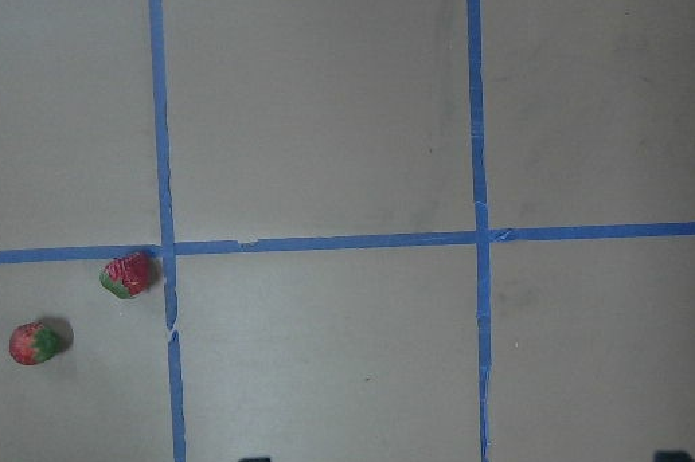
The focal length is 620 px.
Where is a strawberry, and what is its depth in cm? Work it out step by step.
Pixel: (35, 343)
Opposite edges: (35, 322), (35, 363)
Size in pixels = 363 − 322 = 41 px
True size ≈ 3.0 cm
Distance = focal length × true size ÷ size in pixels = 620 × 3.0 ÷ 41 = 45.4 cm
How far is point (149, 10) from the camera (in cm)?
47.3
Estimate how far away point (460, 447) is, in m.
0.490
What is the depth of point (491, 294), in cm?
48.3
